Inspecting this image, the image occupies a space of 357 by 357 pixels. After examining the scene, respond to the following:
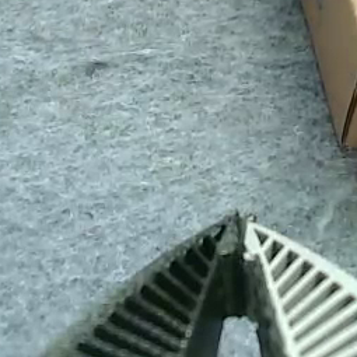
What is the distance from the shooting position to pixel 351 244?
0.18m

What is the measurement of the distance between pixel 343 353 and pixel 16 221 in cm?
12.5

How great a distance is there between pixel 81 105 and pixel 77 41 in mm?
25

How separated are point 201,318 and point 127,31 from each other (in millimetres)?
135

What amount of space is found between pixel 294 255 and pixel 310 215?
71 mm

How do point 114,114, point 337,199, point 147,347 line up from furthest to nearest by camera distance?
point 114,114 → point 337,199 → point 147,347

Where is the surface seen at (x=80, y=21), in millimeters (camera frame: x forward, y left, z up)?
(221, 33, 54)

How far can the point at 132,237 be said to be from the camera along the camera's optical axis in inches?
7.38

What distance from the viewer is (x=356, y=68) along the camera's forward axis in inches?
6.07

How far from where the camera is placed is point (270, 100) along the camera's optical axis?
201 mm

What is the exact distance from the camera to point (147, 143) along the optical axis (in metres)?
0.20

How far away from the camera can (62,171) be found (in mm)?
199

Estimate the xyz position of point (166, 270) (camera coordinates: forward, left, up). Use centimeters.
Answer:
(11.3, 0.2, -1.6)

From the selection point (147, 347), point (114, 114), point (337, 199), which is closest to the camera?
point (147, 347)

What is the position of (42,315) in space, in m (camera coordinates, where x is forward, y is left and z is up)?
(0.182, 0.036, -0.037)

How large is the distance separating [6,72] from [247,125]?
81mm

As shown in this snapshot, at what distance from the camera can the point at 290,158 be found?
0.629ft

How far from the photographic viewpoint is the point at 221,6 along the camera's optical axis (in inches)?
8.58

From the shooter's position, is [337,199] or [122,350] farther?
[337,199]

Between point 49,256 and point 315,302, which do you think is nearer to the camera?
point 315,302

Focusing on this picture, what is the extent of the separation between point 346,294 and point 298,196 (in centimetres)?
8.7

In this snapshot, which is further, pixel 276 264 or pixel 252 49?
pixel 252 49

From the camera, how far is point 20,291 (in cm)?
18.5
